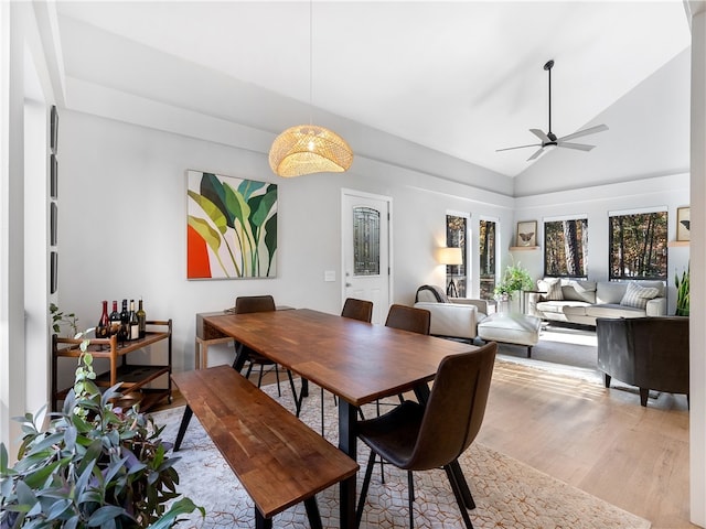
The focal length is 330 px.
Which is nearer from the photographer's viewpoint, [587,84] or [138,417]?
[138,417]

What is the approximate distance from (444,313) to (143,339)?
3.33m

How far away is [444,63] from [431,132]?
1.42 meters

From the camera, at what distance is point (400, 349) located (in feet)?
5.58

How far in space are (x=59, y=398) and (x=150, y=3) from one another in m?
2.94

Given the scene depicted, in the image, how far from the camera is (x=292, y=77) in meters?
3.46

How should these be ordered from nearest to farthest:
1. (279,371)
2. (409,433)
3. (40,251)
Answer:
(409,433), (40,251), (279,371)

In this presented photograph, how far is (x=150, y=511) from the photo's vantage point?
72cm

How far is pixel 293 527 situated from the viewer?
1518 mm

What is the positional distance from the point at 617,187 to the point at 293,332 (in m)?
6.89

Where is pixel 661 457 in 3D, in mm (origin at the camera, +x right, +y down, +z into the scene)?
(1889, 1186, 2043)

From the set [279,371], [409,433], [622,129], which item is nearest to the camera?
[409,433]

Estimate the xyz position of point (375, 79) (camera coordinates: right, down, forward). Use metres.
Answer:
(0.25, -2.06, 3.72)

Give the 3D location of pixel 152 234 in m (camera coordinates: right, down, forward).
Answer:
(-1.78, -0.27, 2.97)

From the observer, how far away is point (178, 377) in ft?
6.80

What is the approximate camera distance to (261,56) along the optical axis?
10.3 feet

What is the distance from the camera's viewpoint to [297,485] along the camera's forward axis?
3.51ft

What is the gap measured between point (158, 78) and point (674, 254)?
7.69 meters

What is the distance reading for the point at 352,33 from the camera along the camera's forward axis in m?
3.03

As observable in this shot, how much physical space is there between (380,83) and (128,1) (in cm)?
237

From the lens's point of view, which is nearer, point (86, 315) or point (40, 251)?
point (40, 251)

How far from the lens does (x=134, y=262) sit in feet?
9.48

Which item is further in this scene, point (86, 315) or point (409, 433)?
point (86, 315)
